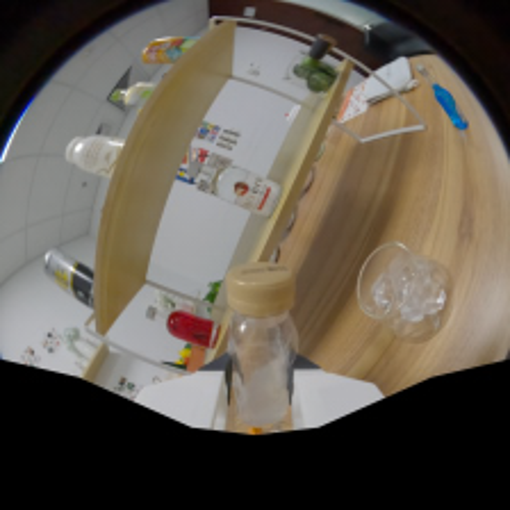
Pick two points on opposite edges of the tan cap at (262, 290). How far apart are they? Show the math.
True size ≈ 3.1 cm
Endpoints: (226, 290), (294, 290)
Apparent size = 294 - 226 = 68 px
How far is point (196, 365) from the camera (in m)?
0.640
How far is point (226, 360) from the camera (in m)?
0.105
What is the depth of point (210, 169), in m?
1.766
